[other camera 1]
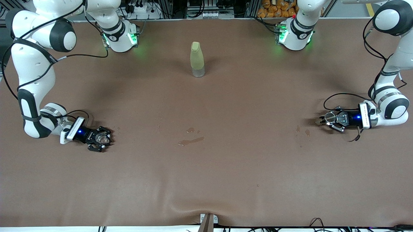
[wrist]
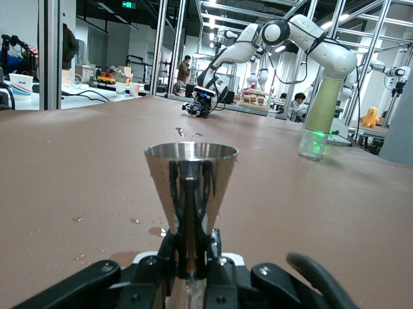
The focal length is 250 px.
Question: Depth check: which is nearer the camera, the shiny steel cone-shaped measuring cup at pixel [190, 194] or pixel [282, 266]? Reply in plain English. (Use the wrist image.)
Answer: The shiny steel cone-shaped measuring cup at pixel [190, 194] is nearer the lens.

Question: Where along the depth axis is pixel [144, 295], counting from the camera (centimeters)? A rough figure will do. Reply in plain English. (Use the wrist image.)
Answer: About 9 cm from the camera.

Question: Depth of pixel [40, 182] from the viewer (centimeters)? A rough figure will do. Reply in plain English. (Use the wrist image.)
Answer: Somewhere near 33 cm.

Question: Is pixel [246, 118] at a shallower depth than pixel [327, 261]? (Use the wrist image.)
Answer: Nope

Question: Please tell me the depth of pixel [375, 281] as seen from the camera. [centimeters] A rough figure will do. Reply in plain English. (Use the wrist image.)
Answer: Close to 25 cm.

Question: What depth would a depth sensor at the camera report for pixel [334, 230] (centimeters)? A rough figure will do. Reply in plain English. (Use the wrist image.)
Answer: Approximately 34 cm.

